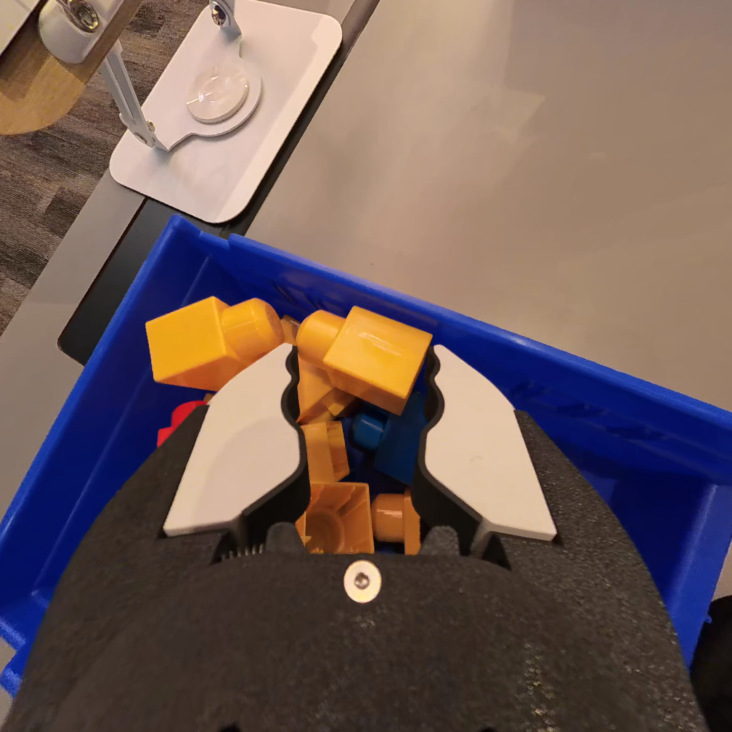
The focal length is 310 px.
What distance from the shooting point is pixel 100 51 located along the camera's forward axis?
0.495 feet

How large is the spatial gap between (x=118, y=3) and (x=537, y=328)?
276 mm

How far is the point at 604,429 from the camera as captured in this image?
0.146m

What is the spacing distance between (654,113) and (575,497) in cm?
30.9

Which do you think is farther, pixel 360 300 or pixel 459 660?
pixel 360 300

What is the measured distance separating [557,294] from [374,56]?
0.872 feet

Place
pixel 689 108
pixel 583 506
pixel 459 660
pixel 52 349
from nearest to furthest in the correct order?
pixel 459 660, pixel 583 506, pixel 689 108, pixel 52 349

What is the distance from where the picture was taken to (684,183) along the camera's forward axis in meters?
0.211

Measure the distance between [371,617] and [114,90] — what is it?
13.22 inches

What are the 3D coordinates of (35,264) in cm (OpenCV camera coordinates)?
(-139.7, -43.1, 129.7)

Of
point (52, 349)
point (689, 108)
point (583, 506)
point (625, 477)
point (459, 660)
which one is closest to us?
point (459, 660)

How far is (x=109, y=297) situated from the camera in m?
0.280

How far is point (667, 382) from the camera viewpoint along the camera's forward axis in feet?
0.633

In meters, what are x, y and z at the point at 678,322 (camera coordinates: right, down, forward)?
(0.201, -0.028, 0.197)

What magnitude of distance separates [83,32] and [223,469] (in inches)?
7.90

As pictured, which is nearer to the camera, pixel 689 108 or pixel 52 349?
pixel 689 108

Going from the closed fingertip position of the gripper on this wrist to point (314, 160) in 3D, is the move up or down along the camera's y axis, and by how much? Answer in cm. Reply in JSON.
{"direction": "up", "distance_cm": 17.1}

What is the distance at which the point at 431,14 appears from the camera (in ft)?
0.891

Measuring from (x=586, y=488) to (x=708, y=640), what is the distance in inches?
7.69

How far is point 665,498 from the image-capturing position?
15.5cm

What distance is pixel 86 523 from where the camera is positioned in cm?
17.0

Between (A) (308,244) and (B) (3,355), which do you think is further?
(B) (3,355)

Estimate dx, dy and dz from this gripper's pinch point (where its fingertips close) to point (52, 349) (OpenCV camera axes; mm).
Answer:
(-285, -7, 136)

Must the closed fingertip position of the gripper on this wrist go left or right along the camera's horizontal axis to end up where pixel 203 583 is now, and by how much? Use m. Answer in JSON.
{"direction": "left", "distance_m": 0.025}

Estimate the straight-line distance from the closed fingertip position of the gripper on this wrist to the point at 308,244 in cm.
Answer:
15.1

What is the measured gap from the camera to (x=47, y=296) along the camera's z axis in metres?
0.292

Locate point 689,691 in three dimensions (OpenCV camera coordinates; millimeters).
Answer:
(45, 46, 43)
